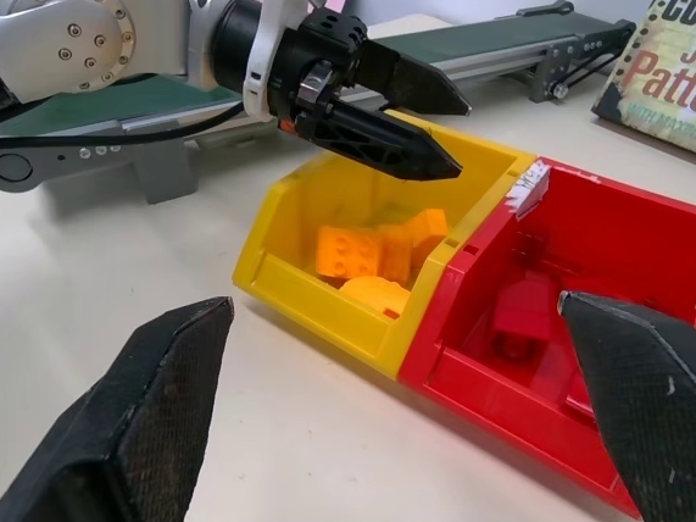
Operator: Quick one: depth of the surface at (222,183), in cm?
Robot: 41.5 centimetres
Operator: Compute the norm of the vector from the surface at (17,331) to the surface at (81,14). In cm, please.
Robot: 19.1 centimetres
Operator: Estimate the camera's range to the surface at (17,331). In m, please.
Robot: 0.292 metres
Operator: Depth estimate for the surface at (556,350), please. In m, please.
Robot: 0.278 metres
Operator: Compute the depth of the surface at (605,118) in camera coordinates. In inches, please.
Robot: 20.8 inches
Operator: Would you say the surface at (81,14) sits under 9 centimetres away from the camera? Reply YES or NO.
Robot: NO
